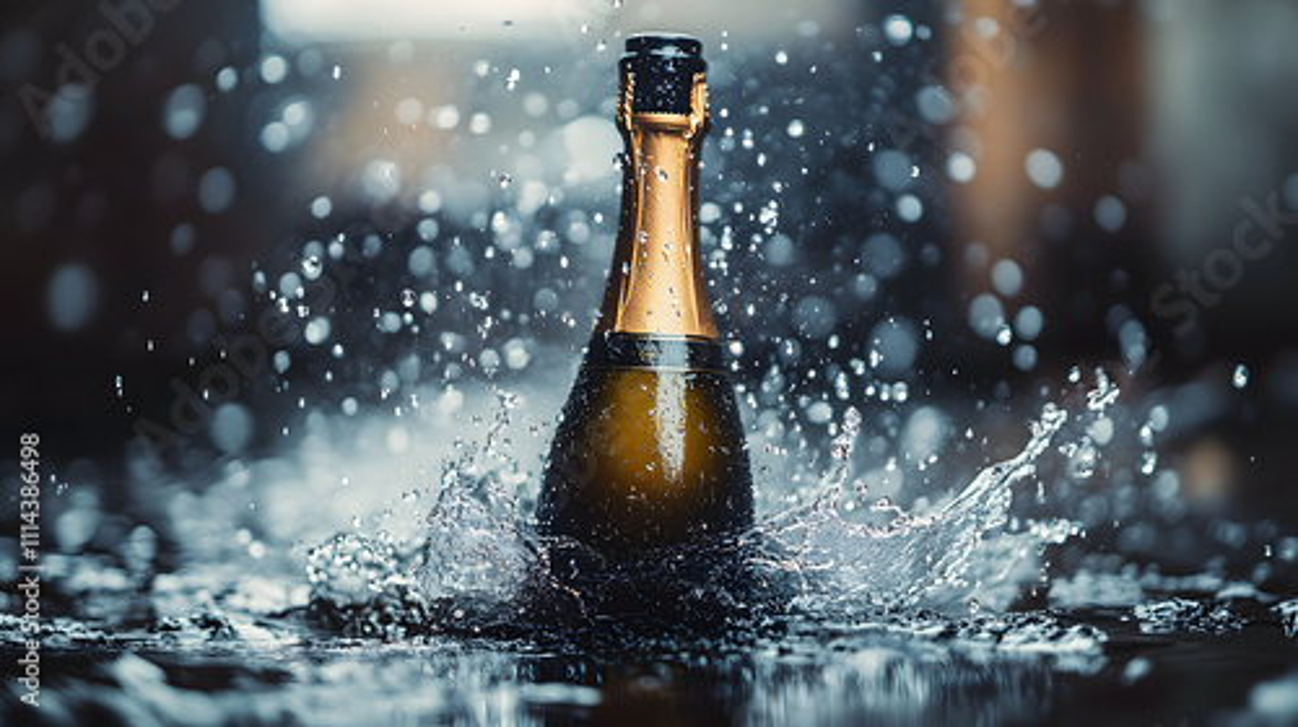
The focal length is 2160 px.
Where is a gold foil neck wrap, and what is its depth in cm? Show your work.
Position in the image: (660, 224)
Opposite edges: (655, 333), (697, 73)
Apparent span = sqrt((697 - 655)^2 + (333 - 73)^2) = 263 px
True span ≈ 10.9 cm
Distance = focal length * true span / apparent span = 2160 * 10.9 / 263 = 89.5 cm
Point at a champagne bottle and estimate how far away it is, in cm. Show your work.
Position in the image: (652, 344)
Opposite edges: (642, 551), (668, 37)
Apparent span = sqrt((668 - 642)^2 + (551 - 37)^2) = 515 px
True span ≈ 21.6 cm
Distance = focal length * true span / apparent span = 2160 * 21.6 / 515 = 90.6 cm
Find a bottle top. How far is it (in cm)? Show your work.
Position in the image: (663, 71)
Opposite edges: (658, 112), (668, 35)
Apparent span = sqrt((668 - 658)^2 + (112 - 35)^2) = 78 px
True span ≈ 3.2 cm
Distance = focal length * true span / apparent span = 2160 * 3.2 / 78 = 88.6 cm
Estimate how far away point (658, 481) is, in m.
0.903
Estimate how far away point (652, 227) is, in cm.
89.5
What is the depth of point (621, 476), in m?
0.903
